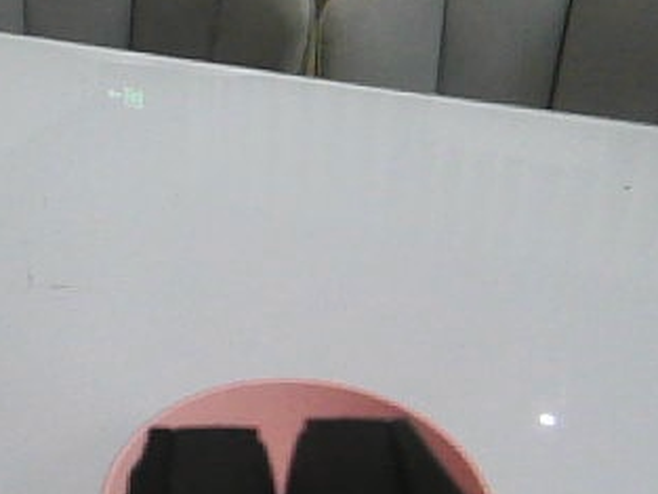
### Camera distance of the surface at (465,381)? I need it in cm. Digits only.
52.8

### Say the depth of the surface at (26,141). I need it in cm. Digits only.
75.3

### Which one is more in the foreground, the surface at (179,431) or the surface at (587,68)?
surface at (179,431)

